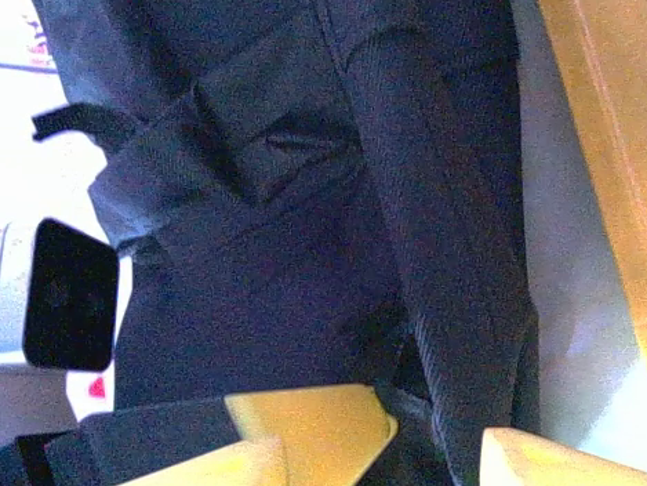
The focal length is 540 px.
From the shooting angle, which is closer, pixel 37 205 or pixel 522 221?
pixel 522 221

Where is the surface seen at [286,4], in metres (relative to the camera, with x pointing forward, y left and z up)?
(0.160, 0.011, 0.070)

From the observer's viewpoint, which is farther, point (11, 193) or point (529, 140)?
point (11, 193)

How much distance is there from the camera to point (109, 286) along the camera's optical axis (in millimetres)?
188

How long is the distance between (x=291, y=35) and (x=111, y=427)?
4.57 inches

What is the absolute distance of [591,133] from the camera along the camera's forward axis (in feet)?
0.382

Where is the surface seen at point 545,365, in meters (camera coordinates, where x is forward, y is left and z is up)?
(0.140, -0.060, -0.033)

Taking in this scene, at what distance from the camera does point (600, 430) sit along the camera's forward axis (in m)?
0.128

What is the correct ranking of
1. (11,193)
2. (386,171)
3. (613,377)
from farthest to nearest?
(11,193) → (613,377) → (386,171)

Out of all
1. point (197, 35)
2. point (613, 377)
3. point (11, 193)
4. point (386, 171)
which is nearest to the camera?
point (386, 171)

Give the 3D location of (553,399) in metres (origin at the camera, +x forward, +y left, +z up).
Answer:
(0.139, -0.062, -0.042)

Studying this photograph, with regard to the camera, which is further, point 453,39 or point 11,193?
point 11,193

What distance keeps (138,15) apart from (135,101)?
26 millimetres

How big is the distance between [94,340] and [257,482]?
4.86 inches

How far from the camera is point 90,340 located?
0.179 m

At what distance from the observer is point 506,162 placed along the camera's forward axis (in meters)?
0.137

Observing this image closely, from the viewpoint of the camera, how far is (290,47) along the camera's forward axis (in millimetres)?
164

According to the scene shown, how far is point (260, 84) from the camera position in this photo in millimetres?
172

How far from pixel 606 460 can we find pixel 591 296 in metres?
0.064

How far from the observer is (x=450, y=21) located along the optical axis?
0.451 ft

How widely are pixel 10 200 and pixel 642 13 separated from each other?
2.411ft

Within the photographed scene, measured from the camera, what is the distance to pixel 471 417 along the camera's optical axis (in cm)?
9.4

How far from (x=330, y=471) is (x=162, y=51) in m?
0.135
